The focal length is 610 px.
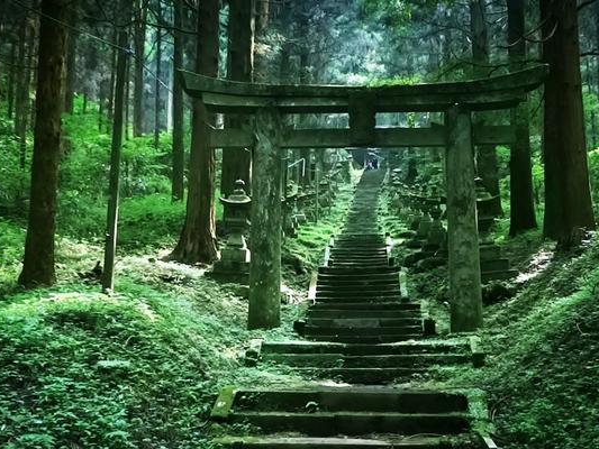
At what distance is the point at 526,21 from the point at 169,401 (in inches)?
785

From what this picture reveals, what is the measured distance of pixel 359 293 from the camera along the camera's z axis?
1405 centimetres

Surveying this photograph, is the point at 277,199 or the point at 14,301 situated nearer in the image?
the point at 14,301

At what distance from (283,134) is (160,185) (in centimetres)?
1301

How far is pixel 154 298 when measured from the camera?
980cm

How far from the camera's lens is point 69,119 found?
18.7 meters

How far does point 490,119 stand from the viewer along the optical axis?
15543 mm

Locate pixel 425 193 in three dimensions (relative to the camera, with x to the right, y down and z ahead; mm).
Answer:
(4664, -1142, 22372)

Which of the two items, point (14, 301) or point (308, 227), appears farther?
point (308, 227)

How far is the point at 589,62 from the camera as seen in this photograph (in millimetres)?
36709

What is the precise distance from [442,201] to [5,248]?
37.5ft

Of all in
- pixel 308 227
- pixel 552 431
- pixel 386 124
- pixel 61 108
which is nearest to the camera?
pixel 552 431

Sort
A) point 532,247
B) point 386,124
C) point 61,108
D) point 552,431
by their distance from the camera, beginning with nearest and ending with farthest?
point 552,431, point 61,108, point 532,247, point 386,124

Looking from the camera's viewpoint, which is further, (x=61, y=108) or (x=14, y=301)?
(x=61, y=108)

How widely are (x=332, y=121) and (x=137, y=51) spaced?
1818cm

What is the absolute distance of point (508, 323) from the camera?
32.9 ft

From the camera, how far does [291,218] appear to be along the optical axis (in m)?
21.0

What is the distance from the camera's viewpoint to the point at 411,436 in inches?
251

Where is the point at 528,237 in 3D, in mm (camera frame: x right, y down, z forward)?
(6098, 345, 15889)

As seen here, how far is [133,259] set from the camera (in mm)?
13153

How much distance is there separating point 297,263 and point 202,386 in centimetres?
983

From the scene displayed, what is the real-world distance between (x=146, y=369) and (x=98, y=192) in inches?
483

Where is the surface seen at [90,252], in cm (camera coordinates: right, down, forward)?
(-415, 55, 1257)
